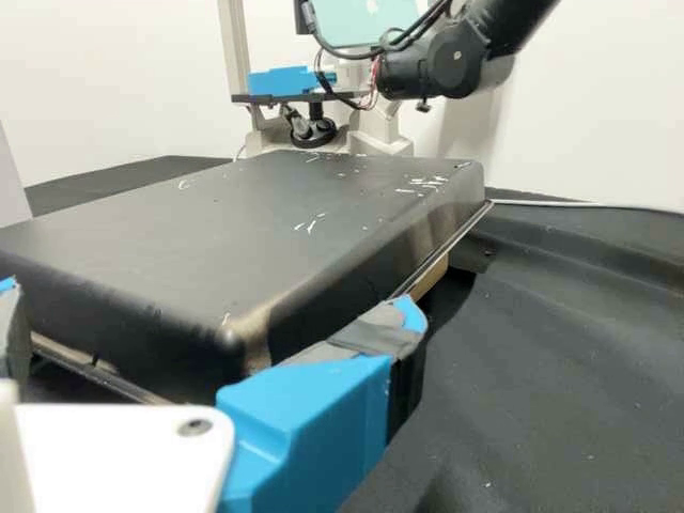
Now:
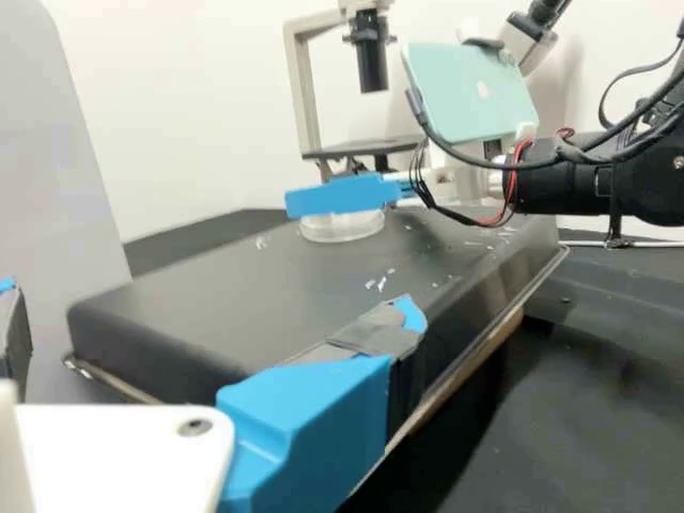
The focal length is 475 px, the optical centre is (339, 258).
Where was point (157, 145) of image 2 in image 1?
[66, 79]
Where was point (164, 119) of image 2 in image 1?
[74, 49]
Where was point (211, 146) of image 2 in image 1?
[129, 85]
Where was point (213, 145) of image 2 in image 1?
[132, 84]
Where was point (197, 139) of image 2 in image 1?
[113, 75]
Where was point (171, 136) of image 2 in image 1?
[83, 70]
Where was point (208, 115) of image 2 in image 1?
[126, 50]
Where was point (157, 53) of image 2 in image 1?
out of view
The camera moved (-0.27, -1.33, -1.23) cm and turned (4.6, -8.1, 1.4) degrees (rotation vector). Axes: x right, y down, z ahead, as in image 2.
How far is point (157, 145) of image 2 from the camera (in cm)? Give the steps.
Match in image 1: (66, 79)
Lens distortion: small
With the camera's turn undone = (66, 79) rotated by (-4.6, 8.1, -1.4) degrees = (151, 137)
Disparity in y = 137 − 145 = -8 px, too small to triangulate
Depth by eye ≈ 112.1 cm
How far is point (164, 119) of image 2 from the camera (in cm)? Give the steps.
Match in image 1: (74, 49)
Lens distortion: small
With the camera's turn undone = (74, 49) rotated by (-4.6, 8.1, -1.4) degrees = (158, 110)
Disparity in y = 110 − 119 = -9 px, too small to triangulate
Depth by eye ≈ 111.7 cm
